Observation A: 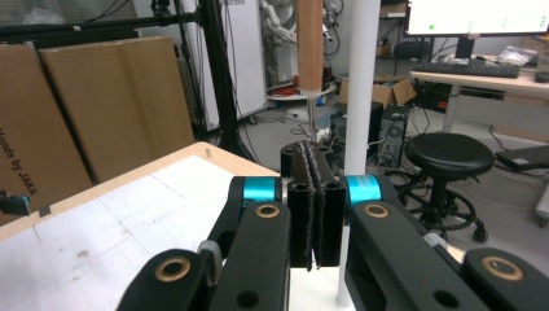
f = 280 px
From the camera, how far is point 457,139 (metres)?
Around 1.19 m
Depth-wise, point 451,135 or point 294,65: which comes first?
Point 451,135
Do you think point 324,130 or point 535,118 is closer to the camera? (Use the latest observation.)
Point 535,118
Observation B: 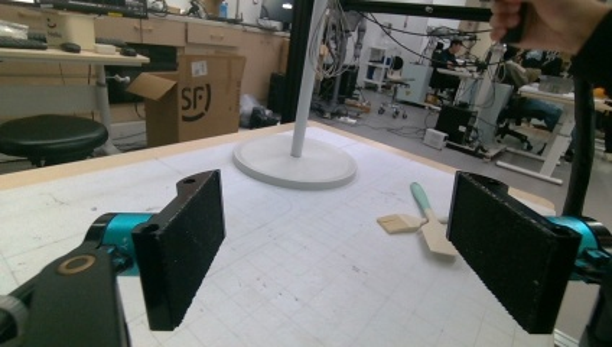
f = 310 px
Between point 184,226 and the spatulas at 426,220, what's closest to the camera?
Point 184,226
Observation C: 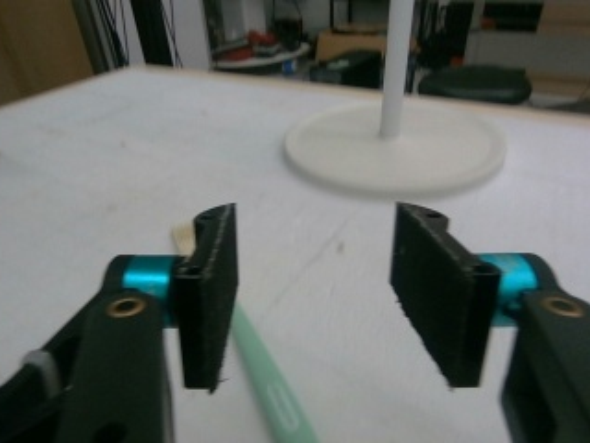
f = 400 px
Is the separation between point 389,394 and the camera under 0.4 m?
Yes
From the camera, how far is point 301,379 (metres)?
Around 0.20 m
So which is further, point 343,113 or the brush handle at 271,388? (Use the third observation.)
Point 343,113
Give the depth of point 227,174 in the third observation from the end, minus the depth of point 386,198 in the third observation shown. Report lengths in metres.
0.38 m
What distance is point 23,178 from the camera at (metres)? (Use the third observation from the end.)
Around 1.63 m
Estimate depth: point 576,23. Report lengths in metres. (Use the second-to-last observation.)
Around 0.36 m
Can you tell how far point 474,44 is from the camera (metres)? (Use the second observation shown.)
Around 3.72 m
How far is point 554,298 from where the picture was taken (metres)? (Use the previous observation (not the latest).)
Around 0.07 m
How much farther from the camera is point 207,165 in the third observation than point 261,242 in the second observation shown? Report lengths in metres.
0.07 m
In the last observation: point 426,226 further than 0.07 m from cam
Yes
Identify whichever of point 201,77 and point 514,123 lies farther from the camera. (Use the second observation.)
Point 514,123
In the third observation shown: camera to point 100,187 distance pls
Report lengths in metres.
Around 0.37 m
